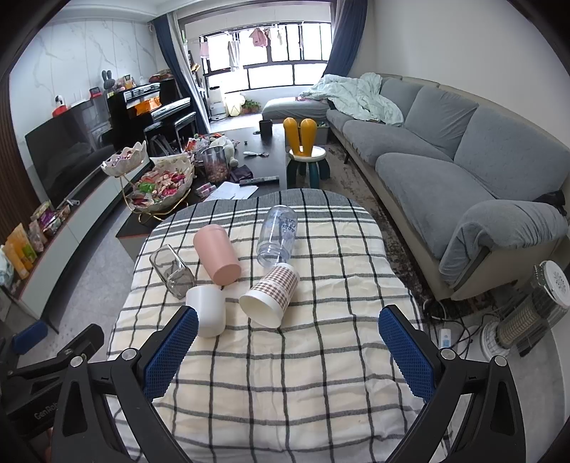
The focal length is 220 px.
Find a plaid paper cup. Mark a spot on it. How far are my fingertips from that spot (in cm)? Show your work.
Where the fingertips would meet: pixel (290, 305), depth ≈ 12.9 cm
Plaid paper cup: pixel (266, 302), depth ≈ 29.7 cm
Ahead = object depth - fingertip depth = 29.7 - 12.9 = 16.8 cm
Right of the fingertips ≈ -3.2 cm
Down from the fingertips ≈ 4.4 cm
Total distance = √(ahead² + right² + down²) = √(16.8² + (-3.2)² + 4.4²) = 17.7 cm
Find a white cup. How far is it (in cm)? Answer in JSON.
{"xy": [206, 299], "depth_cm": 31.3}
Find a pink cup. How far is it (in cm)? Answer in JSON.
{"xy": [212, 245], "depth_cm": 39.0}
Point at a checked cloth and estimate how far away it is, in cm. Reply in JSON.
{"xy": [315, 388], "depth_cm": 26.2}
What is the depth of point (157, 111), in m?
1.762
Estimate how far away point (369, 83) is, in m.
1.925
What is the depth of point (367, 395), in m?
0.243
